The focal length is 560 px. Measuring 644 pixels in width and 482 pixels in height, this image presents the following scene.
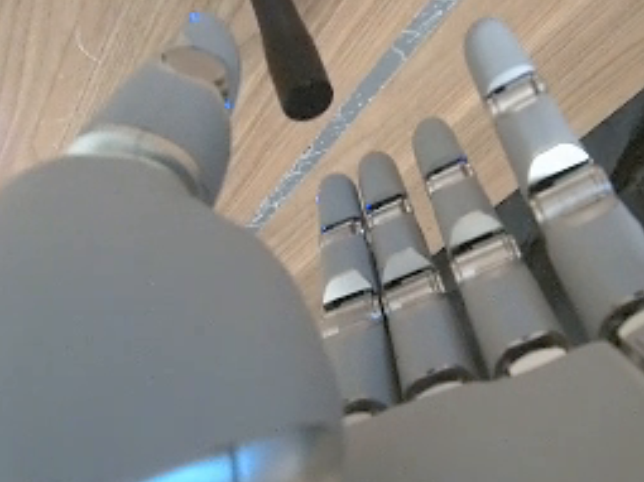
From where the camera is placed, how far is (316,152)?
40.7 centimetres

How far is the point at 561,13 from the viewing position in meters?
0.37

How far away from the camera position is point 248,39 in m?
0.30

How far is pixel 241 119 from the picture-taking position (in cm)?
35.5

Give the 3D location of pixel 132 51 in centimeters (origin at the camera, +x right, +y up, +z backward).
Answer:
(-9.3, 8.6, -29.0)

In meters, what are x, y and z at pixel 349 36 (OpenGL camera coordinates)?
(0.017, 0.108, -0.327)

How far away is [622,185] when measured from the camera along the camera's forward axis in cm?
49.5

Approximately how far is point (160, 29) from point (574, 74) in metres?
0.31

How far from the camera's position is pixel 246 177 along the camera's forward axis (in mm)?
405

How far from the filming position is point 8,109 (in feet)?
0.97

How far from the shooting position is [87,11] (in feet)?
0.87

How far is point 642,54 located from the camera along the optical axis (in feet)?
1.43

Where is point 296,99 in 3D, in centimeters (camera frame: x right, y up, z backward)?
(-0.7, 3.6, -16.0)
